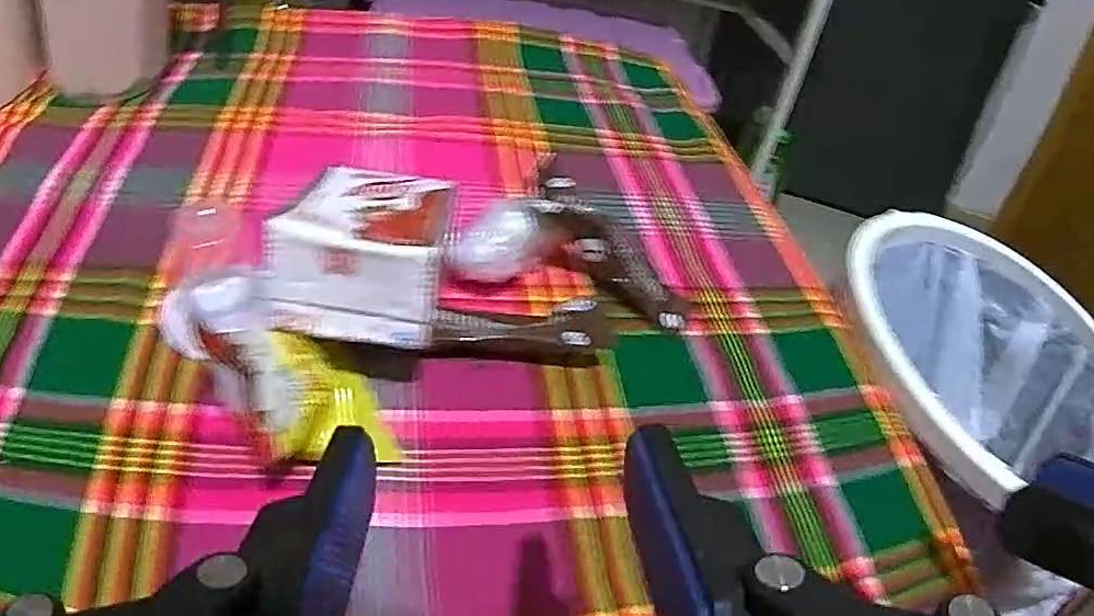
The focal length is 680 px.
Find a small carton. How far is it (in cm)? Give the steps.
Location: (350, 258)
Opposite edges: (265, 243), (440, 266)
Span in pixels = sqrt((440 - 265)^2 + (266 - 243)^2) = 177 px
Physical span ≈ 5.1 cm
Depth = focal length * physical span / span in pixels = 680 * 5.1 / 177 = 19.6 cm
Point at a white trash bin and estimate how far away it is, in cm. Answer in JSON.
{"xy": [995, 366], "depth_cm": 37.8}
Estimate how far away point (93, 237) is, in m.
0.24
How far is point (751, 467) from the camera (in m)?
0.21
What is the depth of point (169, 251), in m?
0.25
